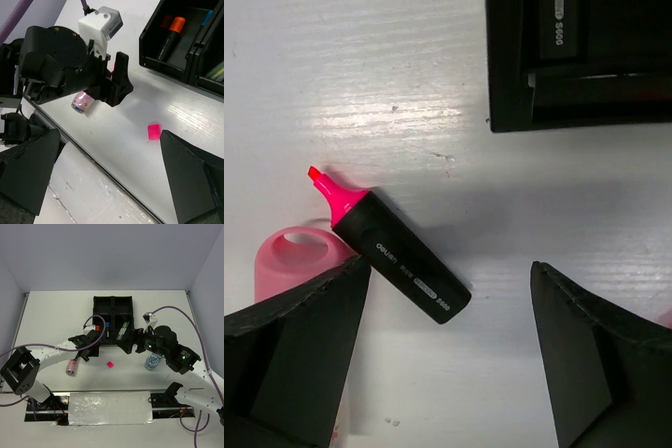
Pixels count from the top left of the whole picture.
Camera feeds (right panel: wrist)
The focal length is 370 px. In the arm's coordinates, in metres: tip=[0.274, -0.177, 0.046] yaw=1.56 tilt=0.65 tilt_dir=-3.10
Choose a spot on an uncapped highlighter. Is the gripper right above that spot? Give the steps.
Uncapped highlighter: at (401, 261)
Spot straight below the gripper: (453, 243)
Gap right in the picture ≈ -0.024 m
Gap up in the picture ≈ -0.005 m
Picture right, in the arm's axes = (cos(yaw), sin(yaw)) = (cos(1.56), sin(1.56)) = (0.011, 1.000)
Picture up, in the arm's axes = (-sin(yaw), cos(yaw)) = (-1.000, 0.011)
Move = gap right × picture right + gap up × picture up = -0.024 × (0.011, 1.000) + (-0.005) × (-1.000, 0.011) = (0.005, -0.024) m
Target = tip + move = (0.274, -0.177) + (0.005, -0.024) = (0.279, -0.201) m
Length of the move = √(0.005² + (-0.024)²) = 0.025 m
Lined up (within 0.02 m)? 0.025 ≥ 0.02, so no
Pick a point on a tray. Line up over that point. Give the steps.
Tray: at (509, 93)
Spot straight below the gripper: (453, 243)
Gap right in the picture ≈ 0.021 m
Gap up in the picture ≈ 0.066 m
Picture right, in the arm's axes = (cos(yaw), sin(yaw)) = (cos(1.56), sin(1.56)) = (0.011, 1.000)
Picture up, in the arm's axes = (-sin(yaw), cos(yaw)) = (-1.000, 0.011)
Move = gap right × picture right + gap up × picture up = 0.021 × (0.011, 1.000) + 0.066 × (-1.000, 0.011) = (-0.066, 0.022) m
Target = tip + move = (0.274, -0.177) + (-0.066, 0.022) = (0.208, -0.155) m
Length of the move = √((-0.066)² + 0.022²) = 0.070 m
Already lined up (within 0.02 m)? 0.070 ≥ 0.02, so no
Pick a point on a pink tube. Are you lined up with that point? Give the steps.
Pink tube: at (294, 266)
Spot straight below the gripper: (453, 243)
Gap right in the picture ≈ -0.066 m
Gap up in the picture ≈ -0.002 m
Picture right, in the arm's axes = (cos(yaw), sin(yaw)) = (cos(1.56), sin(1.56)) = (0.011, 1.000)
Picture up, in the arm's axes = (-sin(yaw), cos(yaw)) = (-1.000, 0.011)
Move = gap right × picture right + gap up × picture up = -0.066 × (0.011, 1.000) + (-0.002) × (-1.000, 0.011) = (0.001, -0.066) m
Target = tip + move = (0.274, -0.177) + (0.001, -0.066) = (0.275, -0.243) m
Length of the move = √(0.001² + (-0.066)²) = 0.066 m
Lined up (within 0.02 m)? 0.066 ≥ 0.02, so no
